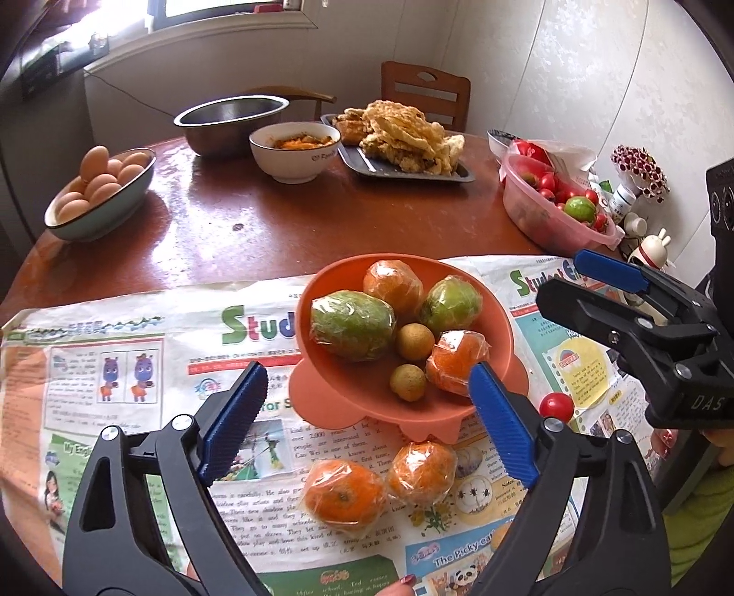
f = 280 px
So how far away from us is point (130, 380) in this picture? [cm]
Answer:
14.3 centimetres
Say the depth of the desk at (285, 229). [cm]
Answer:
26.9 centimetres
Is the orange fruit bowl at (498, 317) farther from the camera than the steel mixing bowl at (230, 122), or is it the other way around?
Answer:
The steel mixing bowl
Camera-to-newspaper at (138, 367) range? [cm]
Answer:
15.0 centimetres
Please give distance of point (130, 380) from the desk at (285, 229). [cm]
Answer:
19.9 centimetres
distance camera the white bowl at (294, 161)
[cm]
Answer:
28.1 centimetres
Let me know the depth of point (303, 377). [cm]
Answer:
15.1 centimetres
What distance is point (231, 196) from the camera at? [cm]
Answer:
29.5 centimetres
